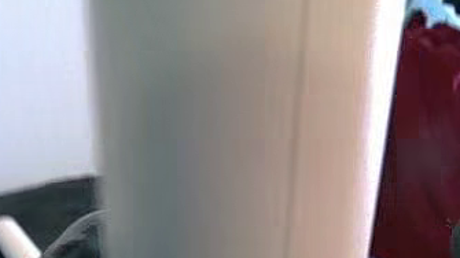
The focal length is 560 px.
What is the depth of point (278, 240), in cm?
5.7
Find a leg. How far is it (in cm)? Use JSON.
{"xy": [239, 220], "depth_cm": 5.6}
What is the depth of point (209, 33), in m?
0.051
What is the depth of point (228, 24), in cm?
5.0
